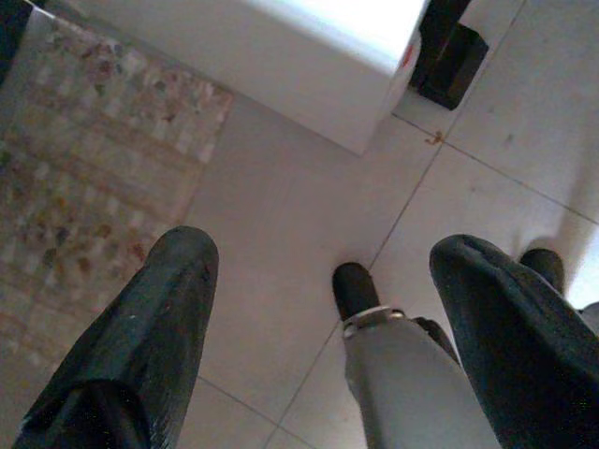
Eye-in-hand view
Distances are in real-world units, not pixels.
spatial distance pixel (21, 100) to pixel (439, 175) - 77 centimetres.
spatial distance pixel (26, 200) to pixel (525, 388) - 85 centimetres.
spatial distance pixel (496, 354) to pixel (373, 71) - 22 centimetres.
range offset pixel (21, 100) behind pixel (373, 71) - 45 centimetres.
pixel (496, 354) depth - 7 centimetres.
